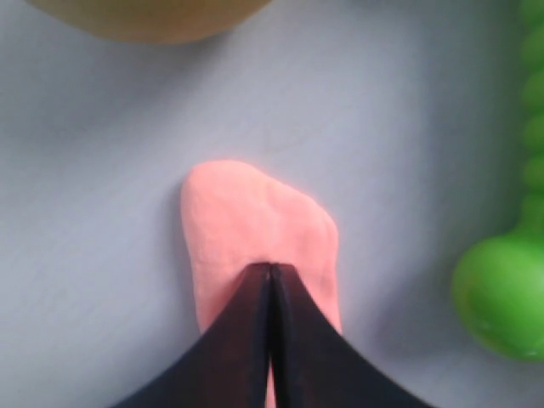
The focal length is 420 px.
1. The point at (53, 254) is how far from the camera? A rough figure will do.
about 0.11 metres
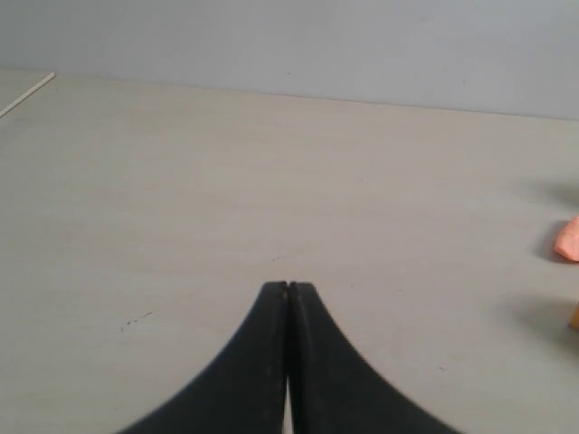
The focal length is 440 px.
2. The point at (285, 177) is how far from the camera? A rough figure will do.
about 0.49 metres
